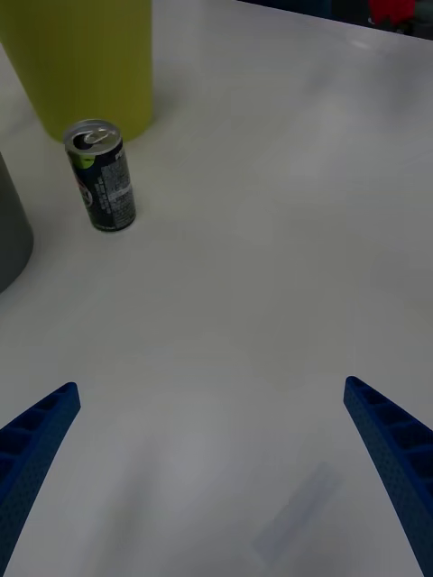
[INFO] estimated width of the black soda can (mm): 49
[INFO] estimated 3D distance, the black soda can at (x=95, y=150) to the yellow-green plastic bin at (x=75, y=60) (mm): 146
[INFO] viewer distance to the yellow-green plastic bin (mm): 376
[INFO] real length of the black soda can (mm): 110
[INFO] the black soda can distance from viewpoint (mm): 310
